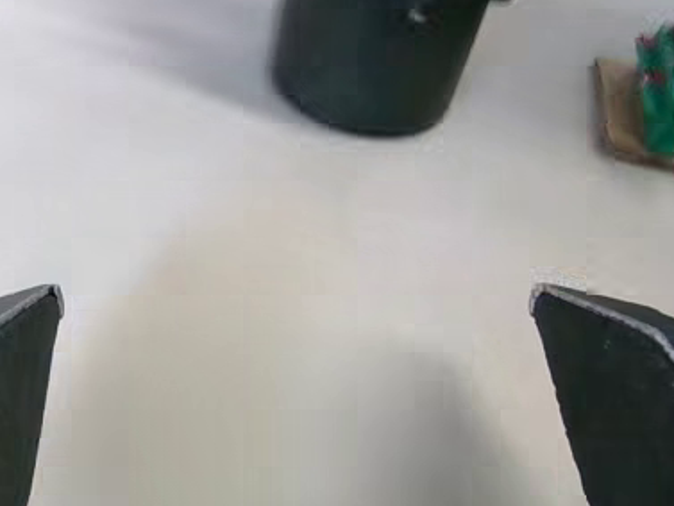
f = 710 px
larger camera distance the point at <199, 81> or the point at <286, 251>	the point at <199, 81>
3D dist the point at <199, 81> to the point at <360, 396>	9 centimetres
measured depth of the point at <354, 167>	16 centimetres
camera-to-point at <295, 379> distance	11 centimetres
